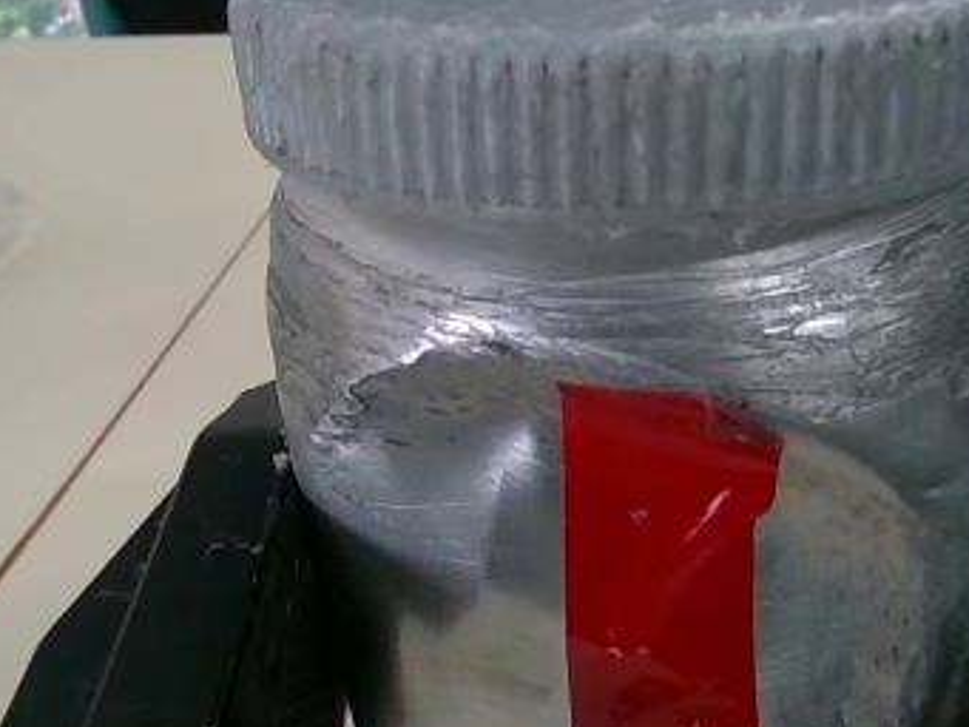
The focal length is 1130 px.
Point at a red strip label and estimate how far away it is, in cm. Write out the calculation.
Pixel: (669, 472)
Endpoints: (572, 688), (754, 688)
Size in pixels = 754 − 572 = 182 px
Real size ≈ 1.0 cm
Depth = focal length × real size ÷ size in pixels = 1130 × 1.0 ÷ 182 = 6.2 cm
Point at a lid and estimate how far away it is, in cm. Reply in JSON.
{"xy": [731, 46], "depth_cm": 5.2}
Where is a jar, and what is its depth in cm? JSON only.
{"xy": [649, 322], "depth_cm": 5.8}
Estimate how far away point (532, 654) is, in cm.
6.5
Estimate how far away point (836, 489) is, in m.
0.060
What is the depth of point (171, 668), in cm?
6.1
